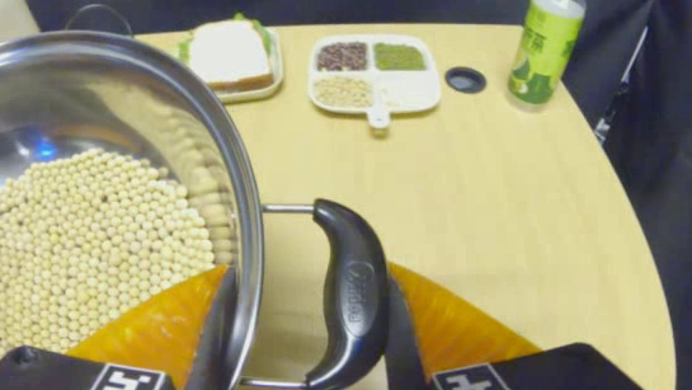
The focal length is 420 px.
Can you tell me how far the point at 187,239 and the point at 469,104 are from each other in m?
0.40

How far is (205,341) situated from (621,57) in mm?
1076

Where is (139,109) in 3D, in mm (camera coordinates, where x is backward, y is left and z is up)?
(-191, 109, 48)

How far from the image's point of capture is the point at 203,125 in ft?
0.51

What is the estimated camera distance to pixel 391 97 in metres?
0.47

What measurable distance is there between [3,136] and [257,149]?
279 millimetres

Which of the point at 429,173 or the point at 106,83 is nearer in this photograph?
the point at 106,83

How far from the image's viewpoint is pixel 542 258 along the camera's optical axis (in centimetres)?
35.6

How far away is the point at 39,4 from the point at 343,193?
71.7 centimetres

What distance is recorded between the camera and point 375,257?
13.6 centimetres

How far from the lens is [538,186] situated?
0.41 m

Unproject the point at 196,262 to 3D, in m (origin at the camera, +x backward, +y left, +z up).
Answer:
(-0.182, 0.069, -0.038)

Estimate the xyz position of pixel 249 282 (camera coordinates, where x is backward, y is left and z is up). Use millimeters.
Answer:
(-123, 29, -32)

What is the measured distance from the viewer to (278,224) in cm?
38.7

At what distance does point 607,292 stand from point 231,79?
495mm

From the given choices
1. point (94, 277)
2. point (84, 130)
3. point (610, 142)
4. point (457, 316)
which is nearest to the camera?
point (457, 316)

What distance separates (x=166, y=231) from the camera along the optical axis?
0.19m

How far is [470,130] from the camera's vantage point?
0.46 m

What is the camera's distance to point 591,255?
13.90 inches

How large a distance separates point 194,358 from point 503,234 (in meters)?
0.34

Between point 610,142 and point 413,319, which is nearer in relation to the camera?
point 413,319

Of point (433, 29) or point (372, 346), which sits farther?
point (433, 29)

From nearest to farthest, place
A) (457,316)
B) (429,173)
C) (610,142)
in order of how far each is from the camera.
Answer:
(457,316), (429,173), (610,142)
